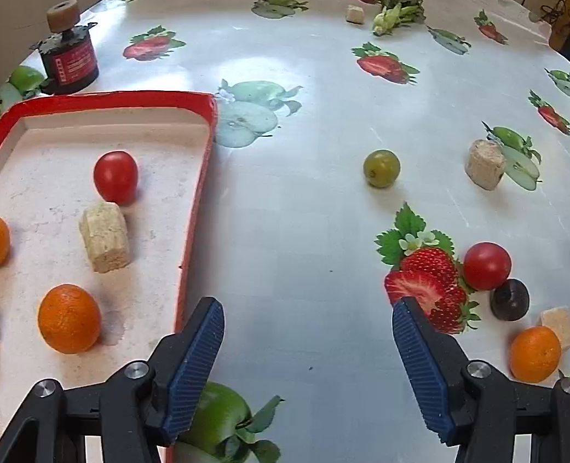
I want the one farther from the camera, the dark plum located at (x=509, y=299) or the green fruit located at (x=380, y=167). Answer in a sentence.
Of the dark plum located at (x=509, y=299) and the green fruit located at (x=380, y=167), the camera is farther from the green fruit.

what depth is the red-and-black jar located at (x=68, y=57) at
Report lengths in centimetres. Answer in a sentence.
The red-and-black jar located at (x=68, y=57) appears at a camera distance of 24.2 centimetres.

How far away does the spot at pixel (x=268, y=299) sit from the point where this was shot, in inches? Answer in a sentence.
The spot at pixel (x=268, y=299) lies at roughly 7.3 inches from the camera.

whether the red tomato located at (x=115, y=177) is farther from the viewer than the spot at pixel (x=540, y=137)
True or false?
false

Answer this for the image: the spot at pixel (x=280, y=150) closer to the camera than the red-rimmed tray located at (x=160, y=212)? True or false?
false

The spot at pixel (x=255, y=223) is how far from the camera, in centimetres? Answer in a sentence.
The distance from the camera to the spot at pixel (x=255, y=223) is 21.0 centimetres.

